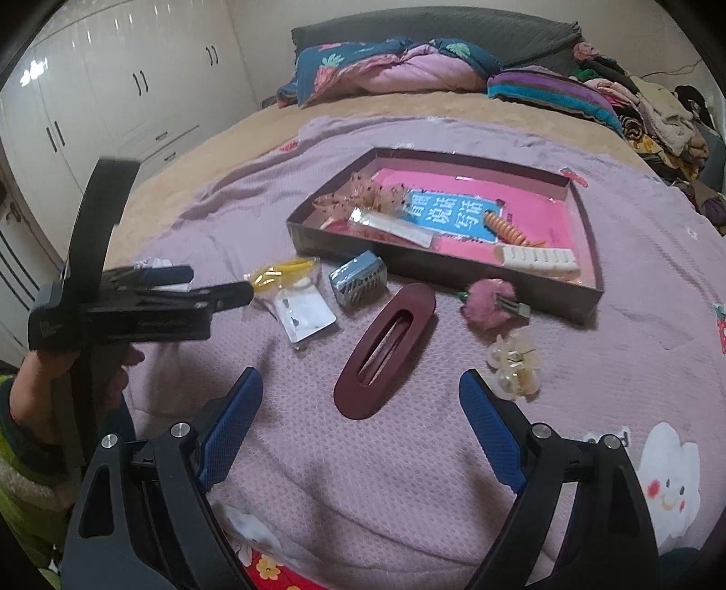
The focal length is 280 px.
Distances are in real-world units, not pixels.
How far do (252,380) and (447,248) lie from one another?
0.718ft

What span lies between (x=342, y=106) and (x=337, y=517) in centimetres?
121.0

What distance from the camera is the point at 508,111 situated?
684 millimetres

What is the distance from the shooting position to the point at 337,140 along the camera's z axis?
52.8 cm

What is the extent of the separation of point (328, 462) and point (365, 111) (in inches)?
38.53

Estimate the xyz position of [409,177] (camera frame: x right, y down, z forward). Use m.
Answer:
(0.068, -0.173, 0.382)

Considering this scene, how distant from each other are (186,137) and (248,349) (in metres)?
2.47

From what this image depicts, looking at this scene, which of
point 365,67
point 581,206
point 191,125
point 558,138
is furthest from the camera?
point 191,125

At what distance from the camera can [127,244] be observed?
0.46m

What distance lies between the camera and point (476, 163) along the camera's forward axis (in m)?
0.34

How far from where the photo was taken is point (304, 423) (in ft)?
0.57

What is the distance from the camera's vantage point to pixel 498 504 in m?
0.12

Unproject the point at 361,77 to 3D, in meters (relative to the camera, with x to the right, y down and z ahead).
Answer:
(-0.006, -0.994, 0.997)

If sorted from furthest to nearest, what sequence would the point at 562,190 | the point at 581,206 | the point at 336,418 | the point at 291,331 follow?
the point at 562,190, the point at 581,206, the point at 291,331, the point at 336,418

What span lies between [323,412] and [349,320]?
7.9 centimetres

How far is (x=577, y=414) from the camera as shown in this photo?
13.9 cm

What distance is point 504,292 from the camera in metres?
0.18

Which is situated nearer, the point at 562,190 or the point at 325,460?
the point at 325,460

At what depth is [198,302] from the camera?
0.13 m

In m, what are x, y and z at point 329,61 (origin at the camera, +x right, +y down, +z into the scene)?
(-0.152, -1.088, 0.961)

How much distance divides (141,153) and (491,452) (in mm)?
2455

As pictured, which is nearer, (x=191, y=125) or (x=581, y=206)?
(x=581, y=206)

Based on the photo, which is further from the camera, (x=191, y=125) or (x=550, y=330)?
(x=191, y=125)
